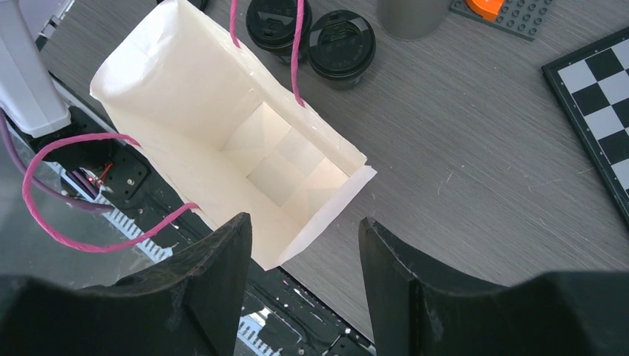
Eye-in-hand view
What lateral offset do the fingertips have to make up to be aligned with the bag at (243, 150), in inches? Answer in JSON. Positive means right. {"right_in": -4.2}
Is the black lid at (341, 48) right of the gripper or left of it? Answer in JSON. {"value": "right"}
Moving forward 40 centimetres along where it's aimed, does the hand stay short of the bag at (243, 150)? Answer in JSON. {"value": false}
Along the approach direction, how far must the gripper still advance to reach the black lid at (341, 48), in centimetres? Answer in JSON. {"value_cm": 30.9}
